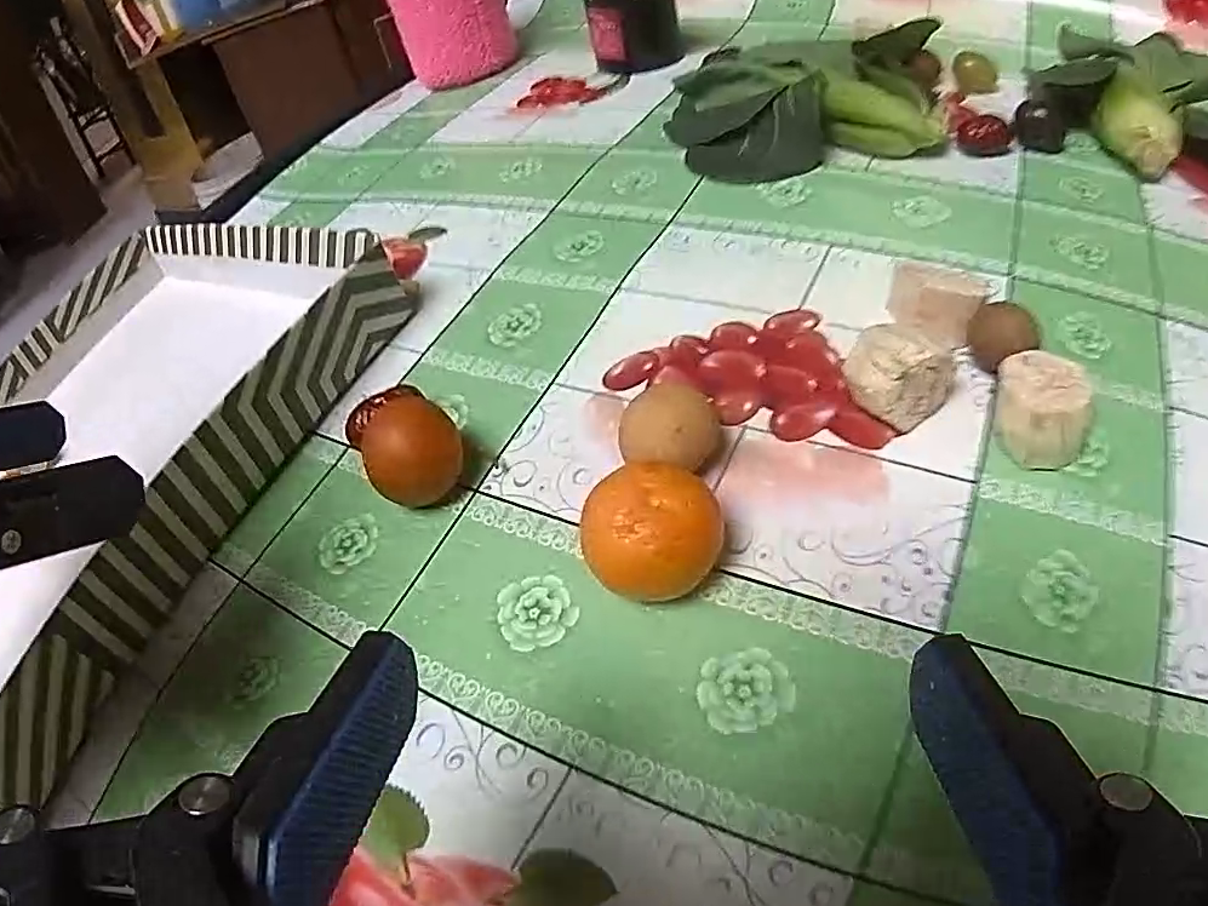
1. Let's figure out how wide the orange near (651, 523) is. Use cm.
3.3 centimetres
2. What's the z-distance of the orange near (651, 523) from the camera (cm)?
16.5 centimetres
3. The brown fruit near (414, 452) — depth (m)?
0.199 metres
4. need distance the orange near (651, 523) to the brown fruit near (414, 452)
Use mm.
75 millimetres
